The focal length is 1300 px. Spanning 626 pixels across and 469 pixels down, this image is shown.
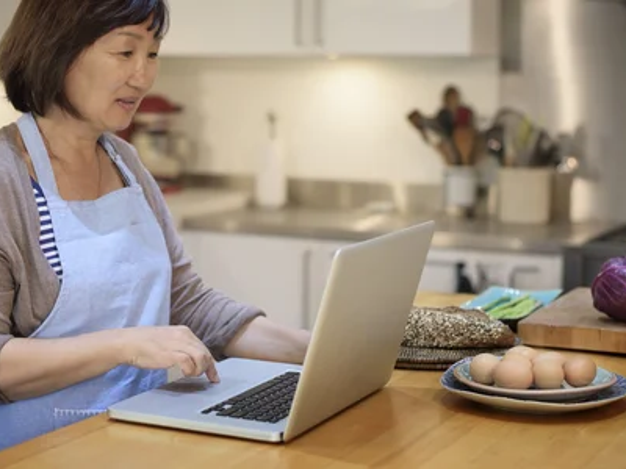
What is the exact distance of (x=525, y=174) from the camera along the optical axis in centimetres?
415

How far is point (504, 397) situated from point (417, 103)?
2.61 meters

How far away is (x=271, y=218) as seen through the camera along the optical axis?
167 inches

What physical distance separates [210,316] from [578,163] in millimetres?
2207

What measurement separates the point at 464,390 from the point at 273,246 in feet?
7.11

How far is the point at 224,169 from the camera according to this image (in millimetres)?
4718

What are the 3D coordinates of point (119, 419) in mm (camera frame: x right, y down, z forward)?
(-270, 259, 1812)

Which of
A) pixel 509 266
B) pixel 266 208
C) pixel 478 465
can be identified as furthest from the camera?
pixel 266 208

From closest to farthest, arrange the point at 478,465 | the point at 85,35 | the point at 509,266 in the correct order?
1. the point at 478,465
2. the point at 85,35
3. the point at 509,266

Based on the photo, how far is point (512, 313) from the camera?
248 cm

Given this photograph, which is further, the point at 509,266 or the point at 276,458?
the point at 509,266

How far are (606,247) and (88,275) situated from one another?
1.93 metres

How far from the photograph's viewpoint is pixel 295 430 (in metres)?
1.72

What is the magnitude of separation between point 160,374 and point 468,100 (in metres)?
2.33

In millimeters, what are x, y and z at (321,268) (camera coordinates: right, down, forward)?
(26, 103, 3994)

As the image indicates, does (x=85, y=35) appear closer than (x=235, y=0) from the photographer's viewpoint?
Yes

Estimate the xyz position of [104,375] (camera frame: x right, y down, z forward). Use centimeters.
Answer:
(-34, 23, 209)

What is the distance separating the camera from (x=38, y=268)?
2015 mm

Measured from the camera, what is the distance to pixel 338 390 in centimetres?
182

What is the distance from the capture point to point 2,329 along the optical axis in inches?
77.7

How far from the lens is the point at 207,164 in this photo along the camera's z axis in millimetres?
4743

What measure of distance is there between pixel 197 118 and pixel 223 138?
4.9 inches

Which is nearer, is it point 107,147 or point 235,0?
point 107,147
